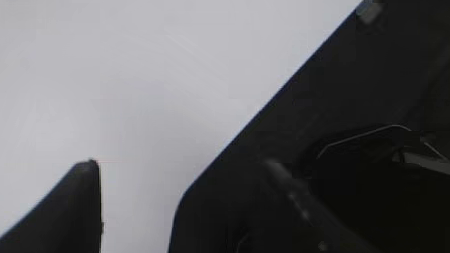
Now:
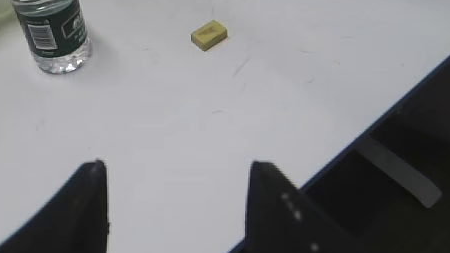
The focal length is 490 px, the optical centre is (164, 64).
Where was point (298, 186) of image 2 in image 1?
[264, 104]
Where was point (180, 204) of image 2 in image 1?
[141, 137]
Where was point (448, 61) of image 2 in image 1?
out of view
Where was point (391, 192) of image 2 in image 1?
hidden
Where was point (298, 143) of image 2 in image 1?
[264, 53]
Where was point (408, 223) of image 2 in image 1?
[347, 40]
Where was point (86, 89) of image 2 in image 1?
[14, 0]
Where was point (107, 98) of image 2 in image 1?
[42, 11]
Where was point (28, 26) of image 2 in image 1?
out of view
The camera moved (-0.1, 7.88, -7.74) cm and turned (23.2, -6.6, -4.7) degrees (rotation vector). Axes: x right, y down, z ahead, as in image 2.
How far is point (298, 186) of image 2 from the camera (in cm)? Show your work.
Same point in image 1: (264, 104)
Lens distortion: small
With the camera's turn undone = (264, 104) rotated by (-23.2, 6.6, 4.7) degrees = (330, 341)
Shift in y = 341 - 186 = 155 px
Pixels from centre = 341 - 64 = 277 px
Depth = (focal length · move down - pixels from centre · move ahead) / shift = (490 · 7.88 - 277 · (-7.74)) / 155 = (3861.2 - (-2143.98)) / 155 = 6005.18 / 155 = 38.7 cm
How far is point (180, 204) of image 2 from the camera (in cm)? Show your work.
Same point in image 1: (141, 137)
Lens distortion: small
With the camera's turn undone = (141, 137) rotated by (-23.2, 6.6, 4.7) degrees = (183, 366)
Shift in y = 366 - 204 = 162 px
Pixels from centre = 366 - 64 = 302 px
Depth = (focal length · move down - pixels from centre · move ahead) / shift = (490 · 7.88 - 302 · (-7.74)) / 162 = (3861.2 - (-2337.48)) / 162 = 6198.68 / 162 = 38.3 cm
